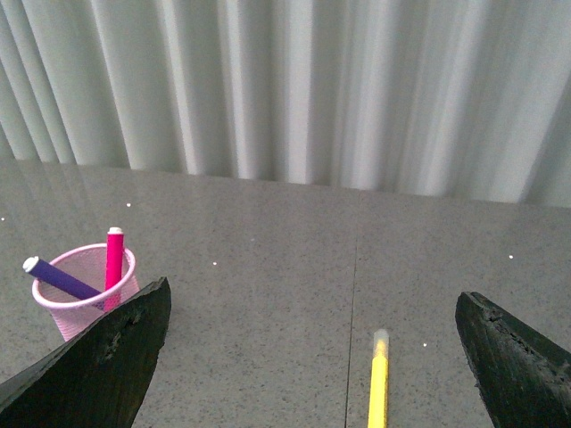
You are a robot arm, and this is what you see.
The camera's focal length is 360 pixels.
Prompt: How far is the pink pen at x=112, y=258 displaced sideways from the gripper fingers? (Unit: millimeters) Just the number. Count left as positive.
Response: +170

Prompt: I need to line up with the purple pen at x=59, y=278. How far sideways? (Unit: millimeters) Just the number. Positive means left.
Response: +208

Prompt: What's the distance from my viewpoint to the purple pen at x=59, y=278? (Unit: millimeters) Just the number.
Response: 310

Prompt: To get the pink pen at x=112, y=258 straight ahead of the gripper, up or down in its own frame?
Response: down

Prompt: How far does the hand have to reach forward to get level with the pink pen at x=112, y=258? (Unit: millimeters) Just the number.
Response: 191

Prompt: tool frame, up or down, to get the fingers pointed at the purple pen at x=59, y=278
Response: down

